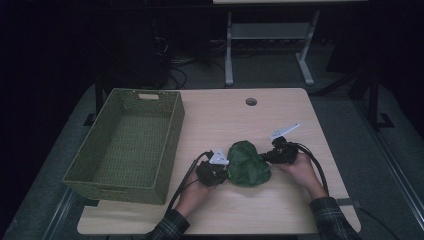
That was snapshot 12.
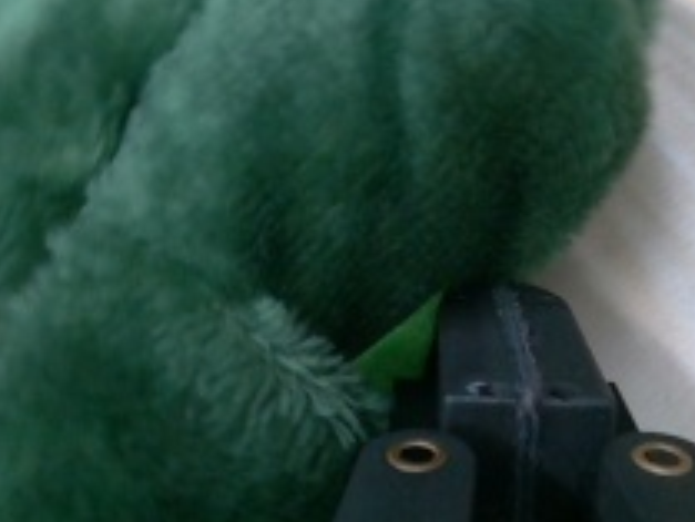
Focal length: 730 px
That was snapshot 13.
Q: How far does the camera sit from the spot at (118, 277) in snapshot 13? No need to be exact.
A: Approx. 89mm.
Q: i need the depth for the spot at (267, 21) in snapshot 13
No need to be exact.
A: Approx. 91mm.
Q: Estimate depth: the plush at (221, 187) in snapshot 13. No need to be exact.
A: Approx. 88mm.
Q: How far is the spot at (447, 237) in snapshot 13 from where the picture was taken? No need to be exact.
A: Approx. 91mm.
